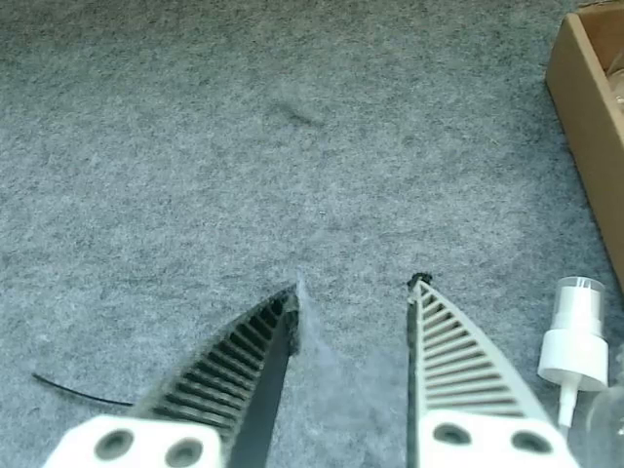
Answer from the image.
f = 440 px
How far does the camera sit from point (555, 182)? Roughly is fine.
Point (555, 182) sits about 216 millimetres away.
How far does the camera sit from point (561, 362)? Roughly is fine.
Point (561, 362) sits about 165 millimetres away.
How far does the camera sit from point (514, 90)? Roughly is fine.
Point (514, 90) sits about 244 millimetres away.
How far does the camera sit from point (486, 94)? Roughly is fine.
Point (486, 94) sits about 246 millimetres away.
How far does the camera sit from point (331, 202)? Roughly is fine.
Point (331, 202) sits about 229 millimetres away.
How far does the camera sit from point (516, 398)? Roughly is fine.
Point (516, 398) sits about 84 millimetres away.
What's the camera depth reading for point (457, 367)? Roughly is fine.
Its depth is about 96 millimetres.
